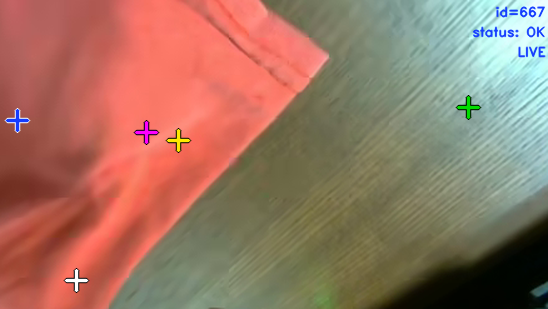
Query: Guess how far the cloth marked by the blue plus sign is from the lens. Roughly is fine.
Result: about 126 mm
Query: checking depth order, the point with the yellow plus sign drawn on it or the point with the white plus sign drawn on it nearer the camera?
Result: the point with the yellow plus sign drawn on it
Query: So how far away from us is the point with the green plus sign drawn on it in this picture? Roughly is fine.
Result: about 149 mm
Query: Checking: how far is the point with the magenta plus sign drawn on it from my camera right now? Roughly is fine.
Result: about 133 mm
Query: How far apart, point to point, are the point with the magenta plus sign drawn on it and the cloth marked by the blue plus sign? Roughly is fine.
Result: about 43 mm
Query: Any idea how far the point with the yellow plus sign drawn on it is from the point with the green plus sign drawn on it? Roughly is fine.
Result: about 101 mm
